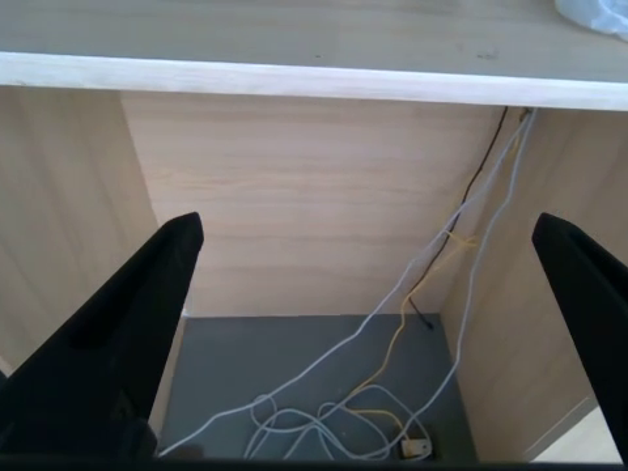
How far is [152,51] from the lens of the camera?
23.7cm

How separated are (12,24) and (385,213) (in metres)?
0.79

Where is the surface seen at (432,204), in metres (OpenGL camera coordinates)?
(0.270, 0.067, -0.958)

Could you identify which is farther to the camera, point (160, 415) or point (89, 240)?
point (160, 415)

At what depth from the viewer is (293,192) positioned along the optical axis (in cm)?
92.4

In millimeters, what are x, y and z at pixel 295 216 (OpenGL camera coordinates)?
(-41, 40, -973)

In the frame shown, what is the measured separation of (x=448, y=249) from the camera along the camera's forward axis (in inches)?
41.13

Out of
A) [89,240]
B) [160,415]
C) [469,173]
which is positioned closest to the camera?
[89,240]

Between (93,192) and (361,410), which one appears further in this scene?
(361,410)

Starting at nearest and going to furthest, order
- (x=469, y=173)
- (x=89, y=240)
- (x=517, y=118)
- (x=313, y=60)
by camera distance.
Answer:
(x=313, y=60) < (x=89, y=240) < (x=517, y=118) < (x=469, y=173)

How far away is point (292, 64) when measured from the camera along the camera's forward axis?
0.23 m

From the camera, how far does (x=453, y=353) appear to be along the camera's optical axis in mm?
1139

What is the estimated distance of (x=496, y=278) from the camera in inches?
35.97

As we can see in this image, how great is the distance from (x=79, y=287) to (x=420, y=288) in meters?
0.82

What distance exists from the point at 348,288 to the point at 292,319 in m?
0.19

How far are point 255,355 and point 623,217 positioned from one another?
2.947ft

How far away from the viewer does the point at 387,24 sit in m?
0.29

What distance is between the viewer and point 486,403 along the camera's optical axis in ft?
3.17

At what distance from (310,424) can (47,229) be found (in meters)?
0.75

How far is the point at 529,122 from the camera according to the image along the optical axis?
77.0 cm

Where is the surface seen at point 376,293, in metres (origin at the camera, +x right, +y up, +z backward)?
(0.175, -0.166, -1.183)

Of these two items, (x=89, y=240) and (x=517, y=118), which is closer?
(x=89, y=240)

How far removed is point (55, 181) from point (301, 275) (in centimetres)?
64.2
